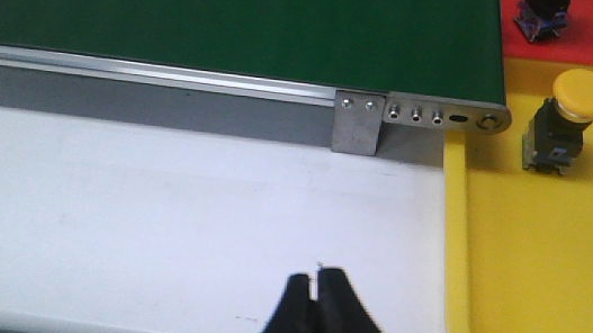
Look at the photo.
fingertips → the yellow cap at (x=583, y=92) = 0.295 meters
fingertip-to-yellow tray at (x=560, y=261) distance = 0.299 meters
